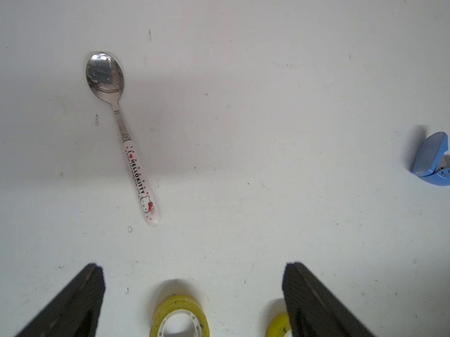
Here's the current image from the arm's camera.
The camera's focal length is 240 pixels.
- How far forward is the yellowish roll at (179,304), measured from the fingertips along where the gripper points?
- Along the tool axis, the yellowish roll at (179,304) sits beyond the tool tip by 2.2 inches.
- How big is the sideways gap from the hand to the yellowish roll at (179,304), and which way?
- In the left-right direction, the yellowish roll at (179,304) is displaced from the claw by 0.5 inches to the left.
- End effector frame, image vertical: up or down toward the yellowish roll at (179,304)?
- To face the yellowish roll at (179,304) head-on, the arm should shift in its camera frame down.
